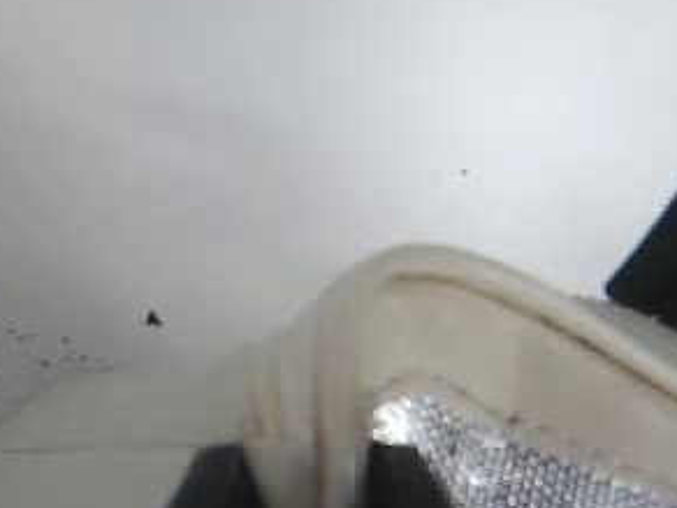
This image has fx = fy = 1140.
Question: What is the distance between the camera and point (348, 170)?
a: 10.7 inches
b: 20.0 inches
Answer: a

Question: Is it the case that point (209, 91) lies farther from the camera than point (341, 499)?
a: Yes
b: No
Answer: a

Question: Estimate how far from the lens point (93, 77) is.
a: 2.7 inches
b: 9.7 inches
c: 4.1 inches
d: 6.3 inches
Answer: b

